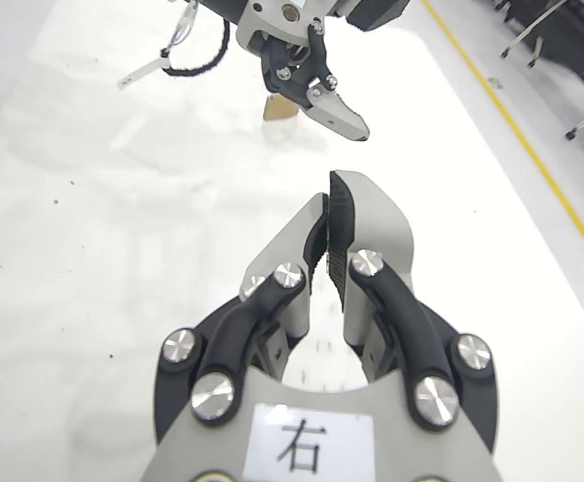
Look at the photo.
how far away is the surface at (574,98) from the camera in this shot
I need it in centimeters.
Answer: 229.4 cm
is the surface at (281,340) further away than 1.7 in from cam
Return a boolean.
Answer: true
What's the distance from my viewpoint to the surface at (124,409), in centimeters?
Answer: 21.0 cm
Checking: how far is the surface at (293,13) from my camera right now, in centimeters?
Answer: 16.7 cm
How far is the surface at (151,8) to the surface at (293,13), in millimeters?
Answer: 363 mm
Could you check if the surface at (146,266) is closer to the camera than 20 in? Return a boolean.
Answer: true
